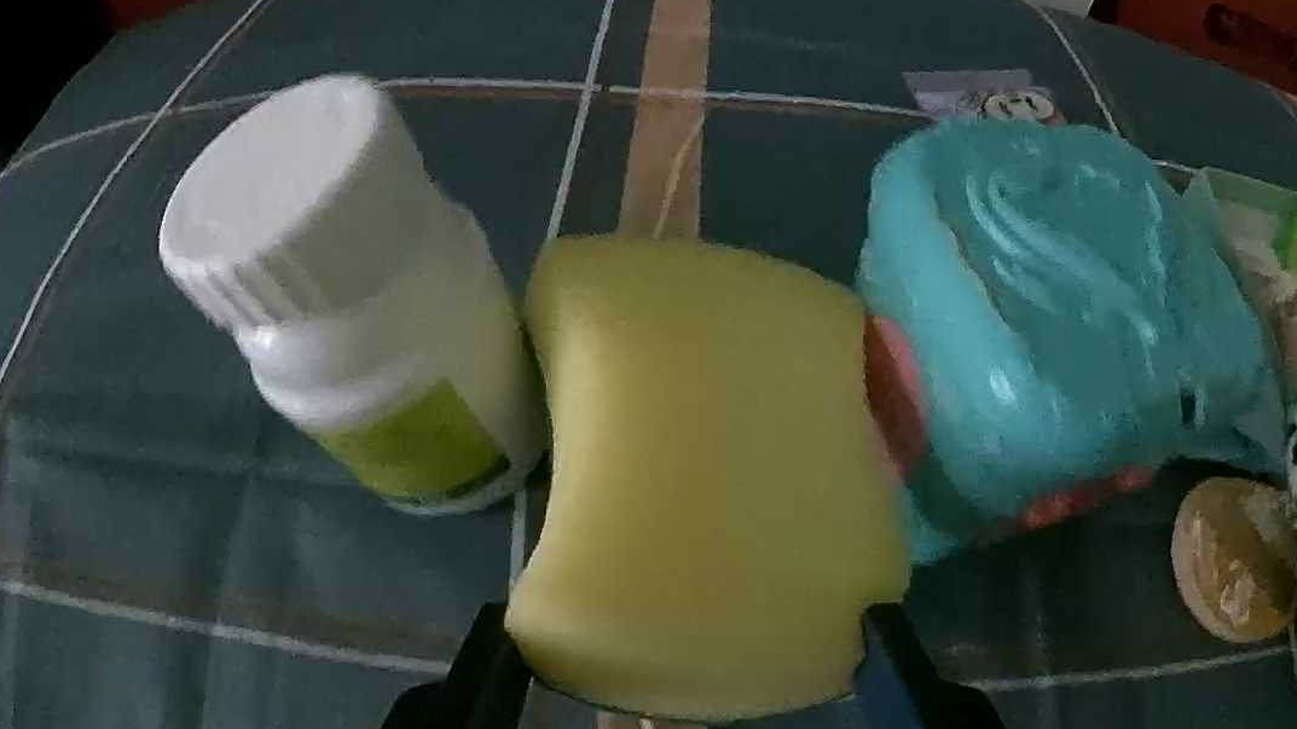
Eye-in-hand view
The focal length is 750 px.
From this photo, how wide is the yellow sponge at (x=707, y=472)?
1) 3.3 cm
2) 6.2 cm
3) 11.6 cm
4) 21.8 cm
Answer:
2
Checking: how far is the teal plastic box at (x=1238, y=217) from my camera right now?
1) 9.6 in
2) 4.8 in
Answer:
1
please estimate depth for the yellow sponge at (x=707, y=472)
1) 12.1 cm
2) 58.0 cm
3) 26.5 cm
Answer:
1
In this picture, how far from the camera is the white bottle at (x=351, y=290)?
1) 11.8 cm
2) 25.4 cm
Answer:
1
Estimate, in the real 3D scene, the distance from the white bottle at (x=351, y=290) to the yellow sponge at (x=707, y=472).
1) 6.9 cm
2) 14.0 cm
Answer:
1
